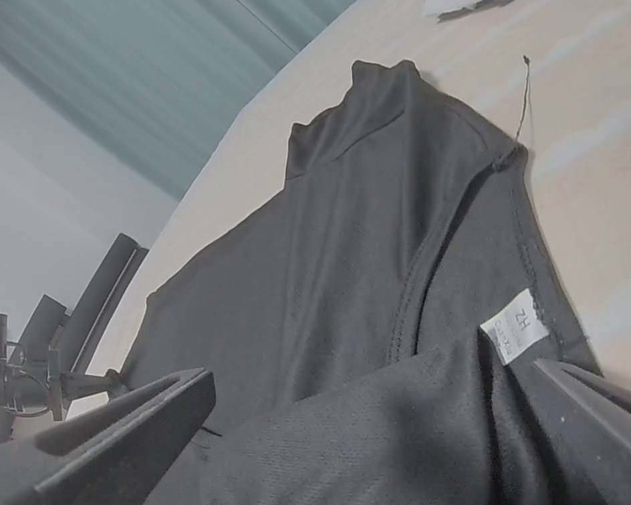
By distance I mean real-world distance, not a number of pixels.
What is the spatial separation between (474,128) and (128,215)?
2.643 meters

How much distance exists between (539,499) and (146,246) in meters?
2.687

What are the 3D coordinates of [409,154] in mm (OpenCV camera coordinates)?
(55, -57, 194)

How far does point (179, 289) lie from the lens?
0.489 metres

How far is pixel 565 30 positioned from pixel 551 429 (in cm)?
21.9

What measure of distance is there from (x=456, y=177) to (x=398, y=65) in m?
0.173

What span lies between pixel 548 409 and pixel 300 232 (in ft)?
0.709

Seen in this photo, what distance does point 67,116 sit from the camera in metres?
2.141

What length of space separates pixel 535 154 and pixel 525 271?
0.063m

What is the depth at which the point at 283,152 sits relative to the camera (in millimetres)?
472

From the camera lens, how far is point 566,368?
0.252 feet

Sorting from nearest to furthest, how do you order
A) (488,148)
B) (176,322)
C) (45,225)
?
(488,148)
(176,322)
(45,225)

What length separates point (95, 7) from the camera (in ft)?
4.769

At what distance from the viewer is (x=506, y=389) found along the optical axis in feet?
0.311

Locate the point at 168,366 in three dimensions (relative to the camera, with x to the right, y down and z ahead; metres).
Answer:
(-0.157, 0.123, 0.359)

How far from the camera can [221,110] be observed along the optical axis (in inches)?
75.02

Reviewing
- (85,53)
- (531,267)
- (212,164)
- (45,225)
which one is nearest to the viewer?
(531,267)

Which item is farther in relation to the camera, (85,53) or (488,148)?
(85,53)

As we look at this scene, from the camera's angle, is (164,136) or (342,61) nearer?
(342,61)

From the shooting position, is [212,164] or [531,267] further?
[212,164]

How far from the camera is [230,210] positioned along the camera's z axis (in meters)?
0.522

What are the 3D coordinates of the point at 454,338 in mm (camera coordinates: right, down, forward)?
(51, 33, 123)

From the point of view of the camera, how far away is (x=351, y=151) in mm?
271
